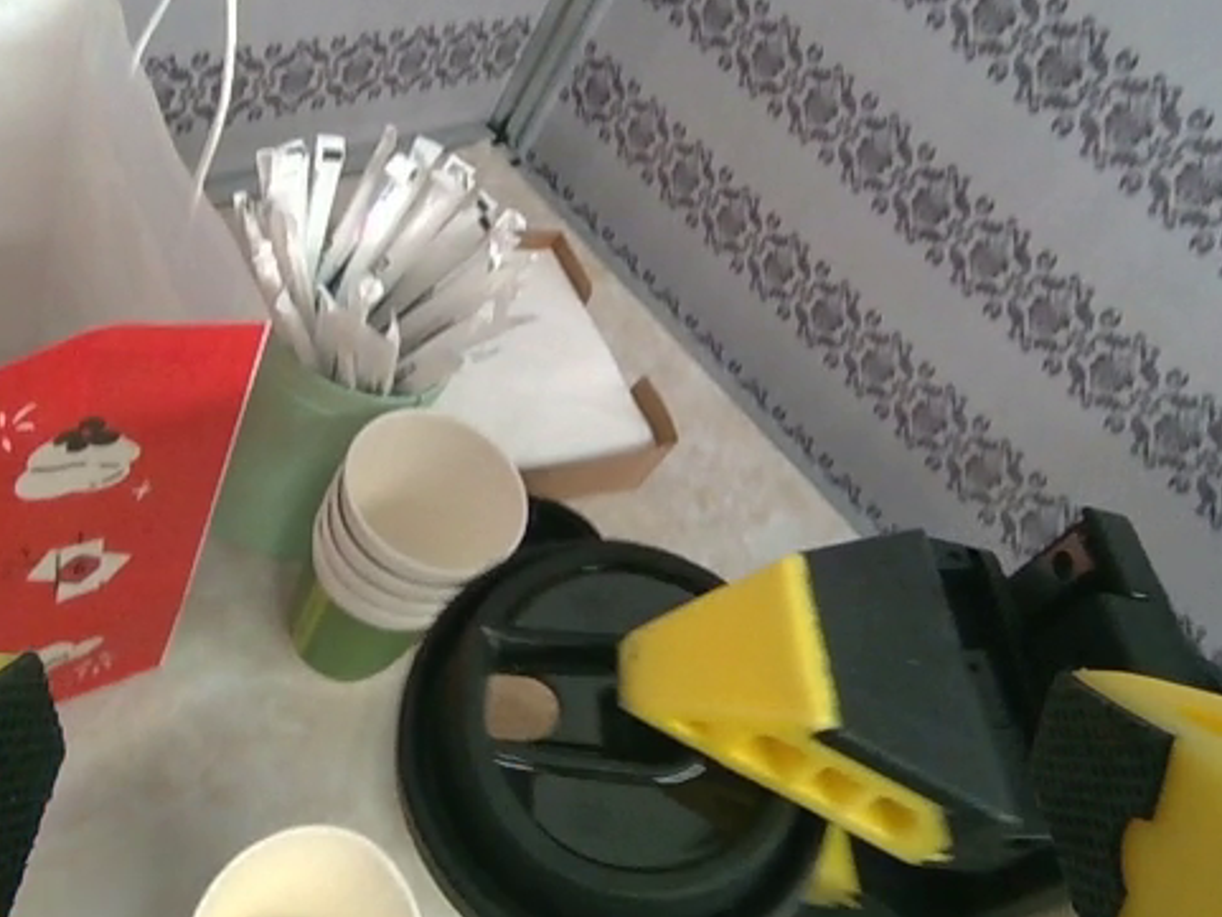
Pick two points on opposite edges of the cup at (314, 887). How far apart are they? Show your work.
True span ≈ 7.4 cm
Edges: (209, 887), (407, 887)
Span in the image = 407 - 209 = 198 px
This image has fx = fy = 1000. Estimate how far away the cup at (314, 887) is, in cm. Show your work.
Distance = focal length · true span / span in the image = 1000 · 7.4 / 198 = 37.4 cm
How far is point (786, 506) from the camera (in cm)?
79.1
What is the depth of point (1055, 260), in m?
0.72
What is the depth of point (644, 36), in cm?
89.4
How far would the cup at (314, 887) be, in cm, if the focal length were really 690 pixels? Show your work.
Distance = focal length · true span / span in the image = 690 · 7.4 / 198 = 25.8 cm
